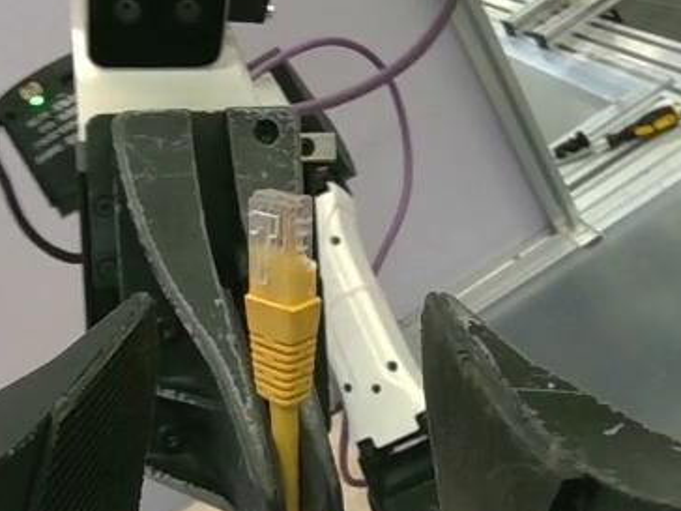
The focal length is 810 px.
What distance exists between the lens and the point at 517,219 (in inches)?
34.87

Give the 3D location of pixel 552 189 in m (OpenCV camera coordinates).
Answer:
(0.223, -0.070, 0.867)

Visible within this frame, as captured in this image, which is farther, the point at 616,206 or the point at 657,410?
the point at 616,206

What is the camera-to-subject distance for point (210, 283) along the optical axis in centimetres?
20.3

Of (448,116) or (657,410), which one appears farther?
(448,116)

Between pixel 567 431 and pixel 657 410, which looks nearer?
pixel 567 431

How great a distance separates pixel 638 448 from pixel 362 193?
755 millimetres

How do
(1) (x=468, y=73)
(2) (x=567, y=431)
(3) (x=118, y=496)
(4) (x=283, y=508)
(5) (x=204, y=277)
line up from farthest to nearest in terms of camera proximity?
(1) (x=468, y=73), (5) (x=204, y=277), (4) (x=283, y=508), (3) (x=118, y=496), (2) (x=567, y=431)

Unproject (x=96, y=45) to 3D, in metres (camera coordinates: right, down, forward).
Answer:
(-0.074, -0.064, 0.238)

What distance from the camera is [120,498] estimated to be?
11.2 centimetres

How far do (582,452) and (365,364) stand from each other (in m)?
0.48

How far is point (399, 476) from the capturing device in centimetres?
54.3

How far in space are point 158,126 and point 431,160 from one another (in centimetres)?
62.6

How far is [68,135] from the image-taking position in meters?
0.29

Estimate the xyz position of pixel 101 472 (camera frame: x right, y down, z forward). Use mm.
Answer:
(-30, 27, 102)

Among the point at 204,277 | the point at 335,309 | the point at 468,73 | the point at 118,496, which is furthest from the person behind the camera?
the point at 468,73

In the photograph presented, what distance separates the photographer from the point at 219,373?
18.6cm

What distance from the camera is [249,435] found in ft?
0.57

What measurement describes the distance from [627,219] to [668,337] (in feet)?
0.59

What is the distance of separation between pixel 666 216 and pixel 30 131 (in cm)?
69.7

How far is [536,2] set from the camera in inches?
51.18

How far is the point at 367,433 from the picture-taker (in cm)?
55.3

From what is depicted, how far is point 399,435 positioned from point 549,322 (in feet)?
1.01
